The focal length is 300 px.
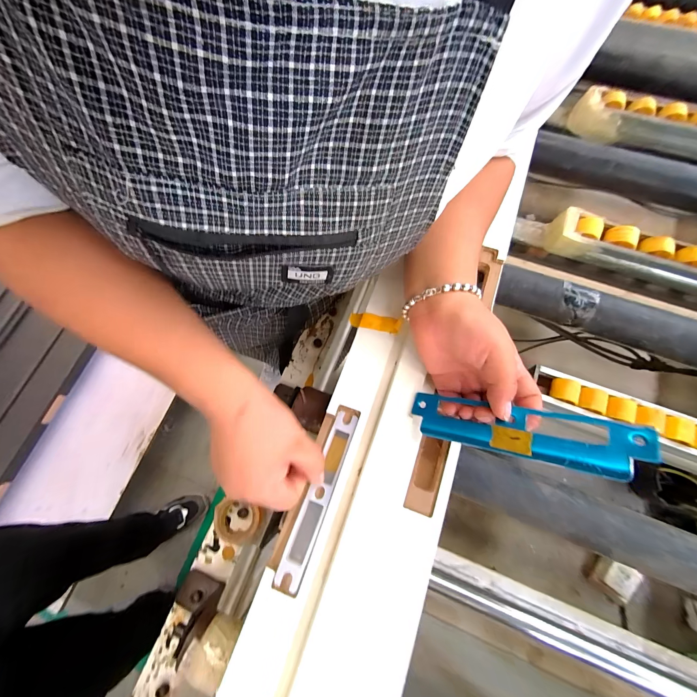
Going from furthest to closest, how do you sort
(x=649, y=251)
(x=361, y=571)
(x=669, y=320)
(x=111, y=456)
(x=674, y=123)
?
(x=111, y=456) → (x=674, y=123) → (x=649, y=251) → (x=669, y=320) → (x=361, y=571)

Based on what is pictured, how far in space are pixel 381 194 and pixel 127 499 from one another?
1306mm

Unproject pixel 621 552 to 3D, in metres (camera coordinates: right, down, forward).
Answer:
(0.259, 0.194, 0.281)

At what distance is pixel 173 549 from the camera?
105.9 centimetres

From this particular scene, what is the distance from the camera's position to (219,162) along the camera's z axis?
14.8cm

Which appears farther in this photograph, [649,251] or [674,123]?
[674,123]

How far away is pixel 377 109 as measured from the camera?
152mm

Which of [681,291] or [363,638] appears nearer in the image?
[363,638]

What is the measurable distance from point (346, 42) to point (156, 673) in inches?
23.15

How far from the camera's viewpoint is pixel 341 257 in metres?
0.215

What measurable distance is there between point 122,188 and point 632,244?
0.557 metres

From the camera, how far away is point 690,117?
0.464 m

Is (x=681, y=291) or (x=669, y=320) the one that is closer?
(x=669, y=320)

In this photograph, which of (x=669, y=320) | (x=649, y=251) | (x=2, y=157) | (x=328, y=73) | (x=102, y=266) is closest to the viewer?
(x=328, y=73)

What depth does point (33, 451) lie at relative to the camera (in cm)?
98.7

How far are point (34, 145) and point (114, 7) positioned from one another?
0.097 meters

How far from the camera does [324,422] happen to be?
12.02 inches

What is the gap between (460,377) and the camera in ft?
0.916

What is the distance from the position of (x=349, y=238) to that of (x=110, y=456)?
4.014ft

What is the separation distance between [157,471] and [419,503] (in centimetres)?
117.7

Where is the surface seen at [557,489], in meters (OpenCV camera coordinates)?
(0.212, 0.143, 0.301)

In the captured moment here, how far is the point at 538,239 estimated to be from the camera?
444mm

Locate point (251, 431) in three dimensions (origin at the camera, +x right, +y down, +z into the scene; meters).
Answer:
(-0.076, 0.065, 0.233)
